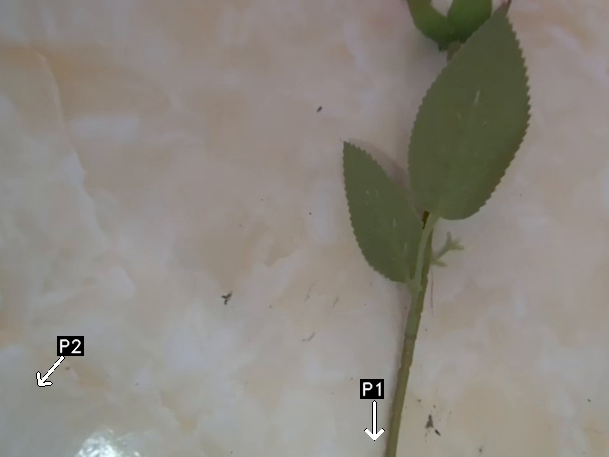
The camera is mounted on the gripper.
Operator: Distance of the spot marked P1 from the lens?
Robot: 165 mm
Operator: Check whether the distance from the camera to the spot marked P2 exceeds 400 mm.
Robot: no
